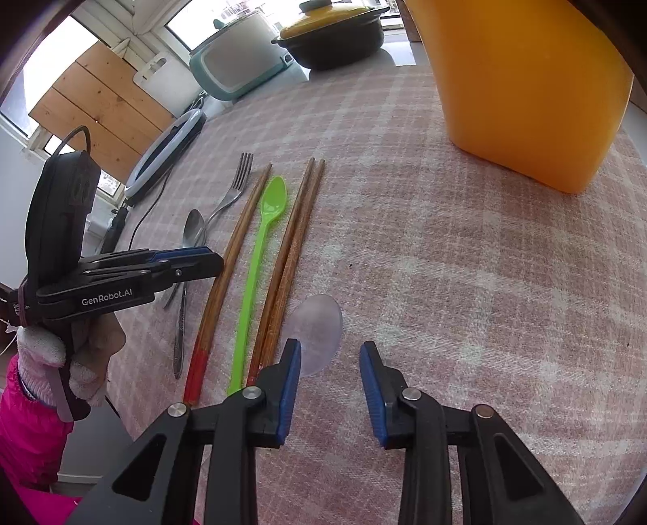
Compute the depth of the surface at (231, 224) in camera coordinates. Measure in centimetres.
about 21cm
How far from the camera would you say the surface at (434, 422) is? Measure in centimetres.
about 6cm
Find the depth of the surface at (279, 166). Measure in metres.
about 0.21m
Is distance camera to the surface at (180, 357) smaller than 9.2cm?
no
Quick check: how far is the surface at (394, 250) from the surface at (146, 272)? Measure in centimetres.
about 15cm
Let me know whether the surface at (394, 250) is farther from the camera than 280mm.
no
